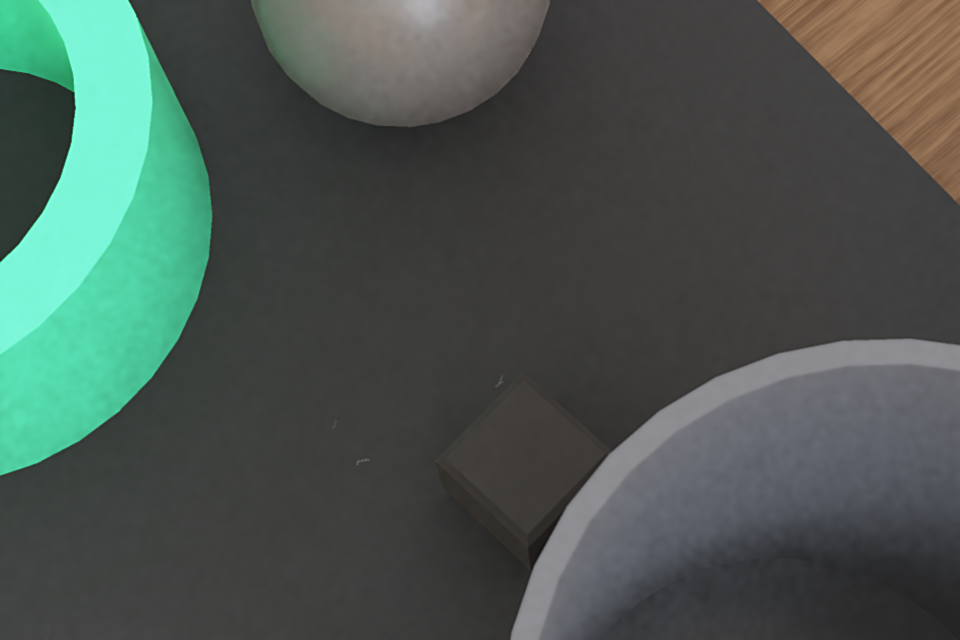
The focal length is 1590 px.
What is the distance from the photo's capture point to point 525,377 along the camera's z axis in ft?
0.913

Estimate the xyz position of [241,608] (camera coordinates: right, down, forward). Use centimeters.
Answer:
(-4.3, 5.2, 28.9)

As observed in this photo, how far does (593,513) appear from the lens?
176 millimetres

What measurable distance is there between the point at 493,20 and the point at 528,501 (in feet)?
0.277

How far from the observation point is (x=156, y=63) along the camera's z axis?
0.939 feet

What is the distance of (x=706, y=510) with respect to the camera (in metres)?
0.234

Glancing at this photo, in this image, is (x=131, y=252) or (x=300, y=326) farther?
(x=300, y=326)

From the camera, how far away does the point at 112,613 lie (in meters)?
0.290

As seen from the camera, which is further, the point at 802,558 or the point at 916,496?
the point at 802,558

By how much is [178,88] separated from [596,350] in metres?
0.102

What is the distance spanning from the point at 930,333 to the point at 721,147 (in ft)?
0.178

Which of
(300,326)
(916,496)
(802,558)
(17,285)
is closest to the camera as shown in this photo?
(916,496)

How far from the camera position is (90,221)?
0.866ft

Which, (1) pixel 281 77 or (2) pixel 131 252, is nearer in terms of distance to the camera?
(2) pixel 131 252

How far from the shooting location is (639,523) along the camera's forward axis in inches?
8.34

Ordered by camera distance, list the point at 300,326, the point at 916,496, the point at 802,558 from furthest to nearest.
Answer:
the point at 300,326 > the point at 802,558 > the point at 916,496

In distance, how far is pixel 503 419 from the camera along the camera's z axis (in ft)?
0.903

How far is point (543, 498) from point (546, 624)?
0.094m

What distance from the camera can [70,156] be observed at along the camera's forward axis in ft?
0.880

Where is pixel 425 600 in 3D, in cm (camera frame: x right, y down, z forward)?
(-1.0, 5.1, 28.7)

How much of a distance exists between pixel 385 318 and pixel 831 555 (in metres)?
0.094

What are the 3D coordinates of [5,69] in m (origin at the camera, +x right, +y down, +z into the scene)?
(-0.098, -0.052, 0.330)

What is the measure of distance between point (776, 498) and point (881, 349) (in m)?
0.063
